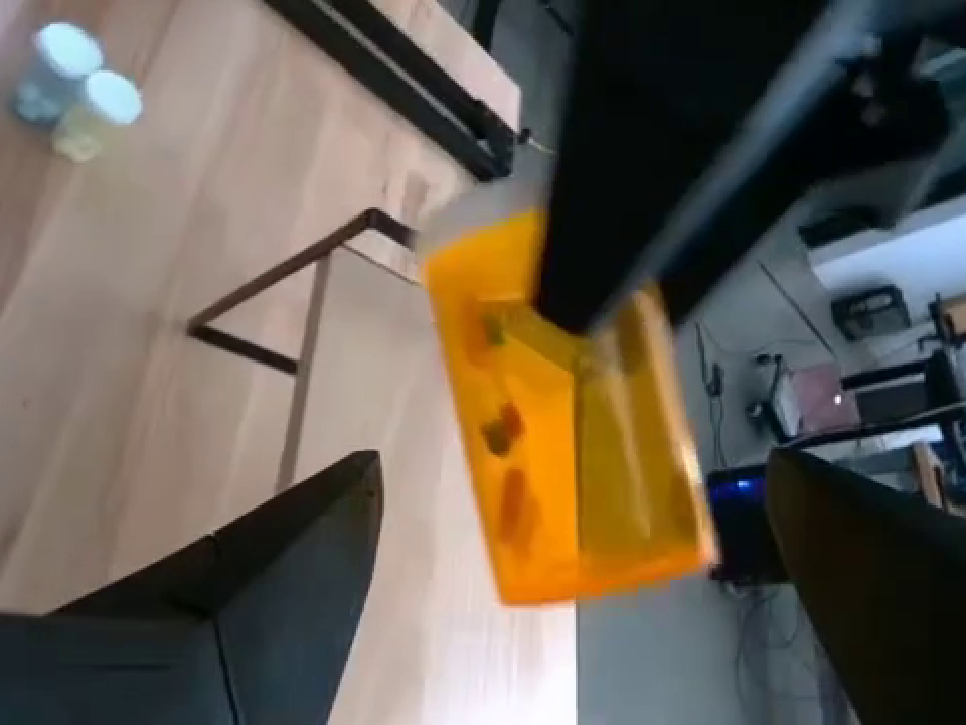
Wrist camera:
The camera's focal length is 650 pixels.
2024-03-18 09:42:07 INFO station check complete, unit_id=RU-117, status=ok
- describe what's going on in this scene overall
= the camera is tilted over a light wooden surface, with dark gripper fingers at the edges and a bright orange translucent object in the middle, up against a dark arm-like part. there's a black metal frame and a couple of small lidded containers on the wood. off to the right is a grey floor with cables and assorted equipment.
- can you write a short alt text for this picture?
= a blurry, tilted view of an orange see-through object held up near the edge of a wooden table.
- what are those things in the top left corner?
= they look like two small containers with pale lids, standing close together.
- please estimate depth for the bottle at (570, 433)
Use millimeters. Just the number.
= 117
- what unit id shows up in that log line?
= RU-117
